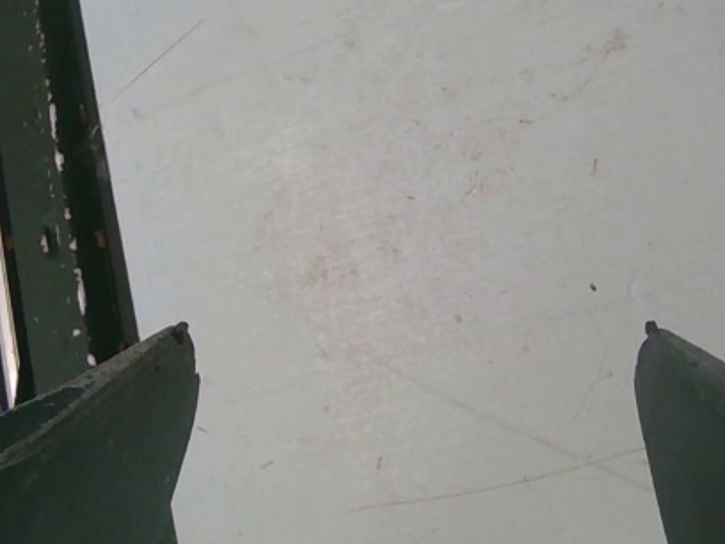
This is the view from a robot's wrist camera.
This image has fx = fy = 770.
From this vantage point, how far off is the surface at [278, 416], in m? The depth is 0.375 meters.
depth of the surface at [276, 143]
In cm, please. 38.6 centimeters or so.
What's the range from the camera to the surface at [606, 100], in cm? 32.7 centimeters from the camera.
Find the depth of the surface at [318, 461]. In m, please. Maybe 0.366 meters.
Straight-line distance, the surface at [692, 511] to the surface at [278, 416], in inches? ~11.0 inches
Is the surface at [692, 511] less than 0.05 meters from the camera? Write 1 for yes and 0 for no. 0
